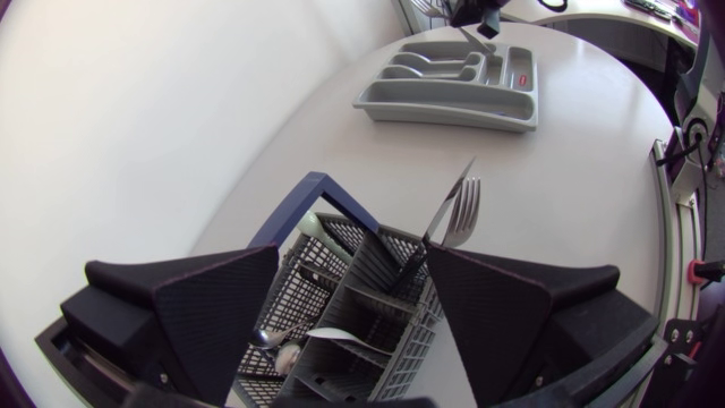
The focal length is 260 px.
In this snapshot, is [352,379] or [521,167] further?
[521,167]

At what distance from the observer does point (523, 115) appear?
1.206 feet

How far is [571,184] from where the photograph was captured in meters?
0.26

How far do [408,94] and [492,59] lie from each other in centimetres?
20.9

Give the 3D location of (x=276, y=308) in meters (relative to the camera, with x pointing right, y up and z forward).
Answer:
(-0.079, -0.131, 0.242)

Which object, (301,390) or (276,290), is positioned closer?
(301,390)

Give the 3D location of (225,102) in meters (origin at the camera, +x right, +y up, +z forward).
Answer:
(-0.330, 0.216, 0.592)

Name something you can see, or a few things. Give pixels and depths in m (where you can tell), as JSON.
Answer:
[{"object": "fork", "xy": [460, 212], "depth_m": 0.155}, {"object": "basket", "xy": [374, 312]}]

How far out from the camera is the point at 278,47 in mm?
669

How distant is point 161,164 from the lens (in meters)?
0.49

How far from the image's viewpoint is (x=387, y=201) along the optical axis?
39.8 centimetres

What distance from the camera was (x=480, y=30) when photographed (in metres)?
0.23

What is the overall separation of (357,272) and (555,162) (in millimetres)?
327

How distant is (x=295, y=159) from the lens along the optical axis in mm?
587

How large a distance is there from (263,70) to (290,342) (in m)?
0.68

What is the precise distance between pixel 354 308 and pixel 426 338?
3.01 inches

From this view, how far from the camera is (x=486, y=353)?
0.200 feet

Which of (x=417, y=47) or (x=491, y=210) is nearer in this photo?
(x=491, y=210)
